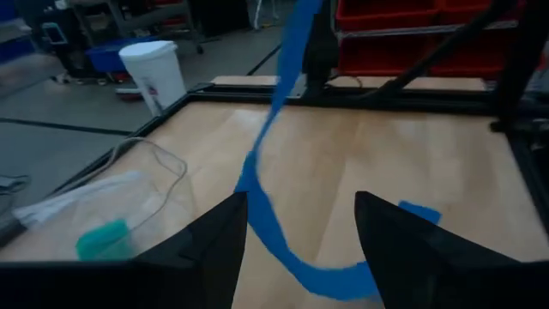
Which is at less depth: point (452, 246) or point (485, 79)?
point (452, 246)

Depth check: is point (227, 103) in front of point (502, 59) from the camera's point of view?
Yes

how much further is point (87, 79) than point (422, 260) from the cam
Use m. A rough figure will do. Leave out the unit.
3.42

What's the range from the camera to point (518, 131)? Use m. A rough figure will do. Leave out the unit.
0.46

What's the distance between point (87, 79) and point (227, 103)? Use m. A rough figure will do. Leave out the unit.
3.67

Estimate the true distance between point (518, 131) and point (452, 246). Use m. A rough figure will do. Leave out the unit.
0.54

